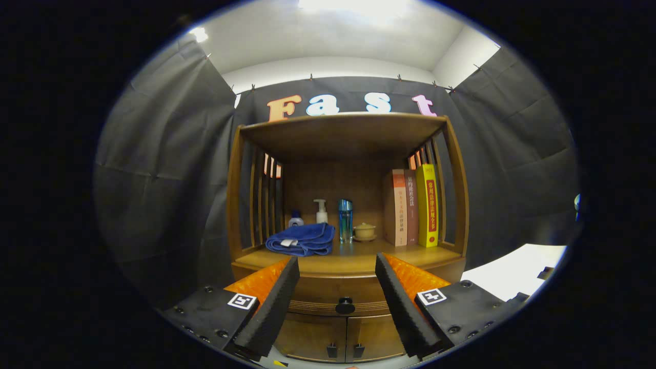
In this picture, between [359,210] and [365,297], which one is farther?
[359,210]

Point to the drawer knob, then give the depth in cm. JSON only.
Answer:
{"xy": [345, 306], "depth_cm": 28.3}

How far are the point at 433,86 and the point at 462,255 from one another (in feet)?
5.896

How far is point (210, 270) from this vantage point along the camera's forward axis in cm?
68.4

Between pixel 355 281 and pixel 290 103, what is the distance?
1.338 metres

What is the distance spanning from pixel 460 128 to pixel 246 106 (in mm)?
1857

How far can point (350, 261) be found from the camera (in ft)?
1.262

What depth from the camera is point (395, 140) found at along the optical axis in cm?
51.7

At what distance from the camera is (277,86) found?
3.806 feet

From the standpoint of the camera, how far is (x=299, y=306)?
0.302m

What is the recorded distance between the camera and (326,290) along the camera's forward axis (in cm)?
30.2

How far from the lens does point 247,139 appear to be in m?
0.449

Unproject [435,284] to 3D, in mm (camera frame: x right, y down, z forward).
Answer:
(63, 66, 74)

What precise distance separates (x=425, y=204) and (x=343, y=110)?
3.259 feet

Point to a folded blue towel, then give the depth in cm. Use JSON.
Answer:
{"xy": [302, 240], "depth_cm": 45.4}

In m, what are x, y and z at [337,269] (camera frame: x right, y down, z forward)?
(0.010, 0.199, 0.333)

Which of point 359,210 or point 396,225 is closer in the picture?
point 396,225

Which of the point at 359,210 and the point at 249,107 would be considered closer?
the point at 359,210

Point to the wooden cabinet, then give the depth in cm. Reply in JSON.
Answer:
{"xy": [369, 184], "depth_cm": 70.9}

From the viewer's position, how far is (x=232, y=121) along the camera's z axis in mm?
1090
